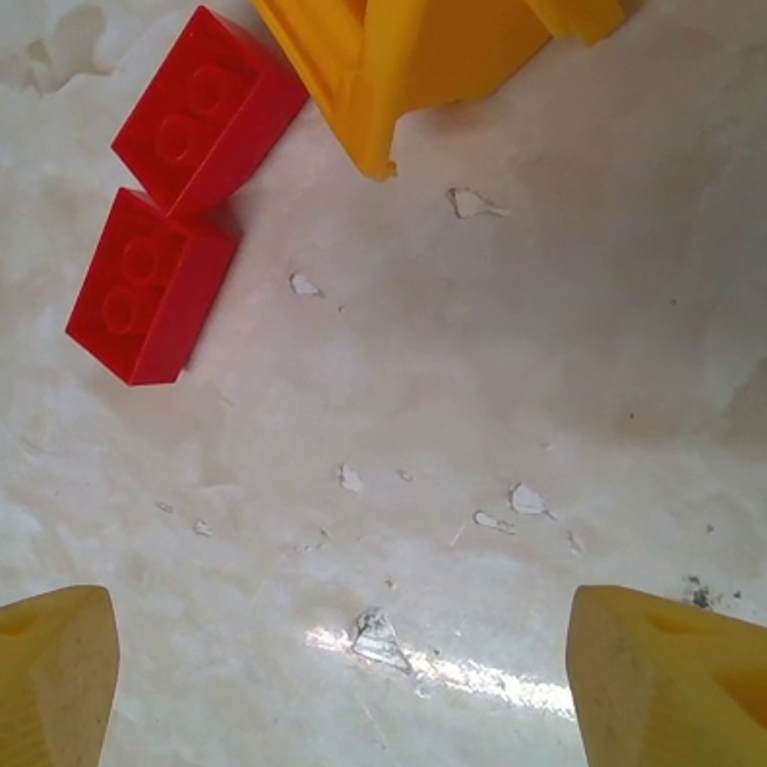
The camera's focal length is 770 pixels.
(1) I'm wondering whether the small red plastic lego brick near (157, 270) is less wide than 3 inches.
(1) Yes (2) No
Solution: 1
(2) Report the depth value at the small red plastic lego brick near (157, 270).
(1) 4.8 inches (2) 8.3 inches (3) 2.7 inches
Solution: 2
